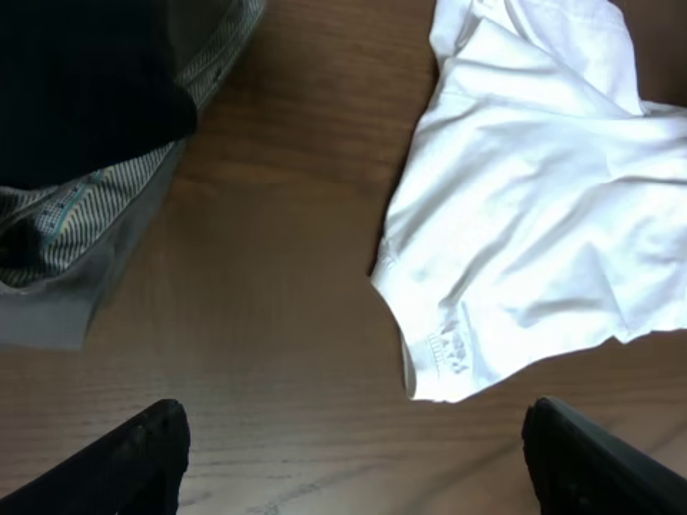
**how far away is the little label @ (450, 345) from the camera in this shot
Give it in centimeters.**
around 31.4 centimeters

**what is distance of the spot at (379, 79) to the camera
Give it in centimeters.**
around 33.2 centimeters

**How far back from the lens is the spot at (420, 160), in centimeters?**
around 32.5 centimeters

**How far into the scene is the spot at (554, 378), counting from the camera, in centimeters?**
around 35.0 centimeters

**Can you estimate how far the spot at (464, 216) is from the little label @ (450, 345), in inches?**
around 3.5 inches

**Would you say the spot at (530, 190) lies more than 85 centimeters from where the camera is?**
nope

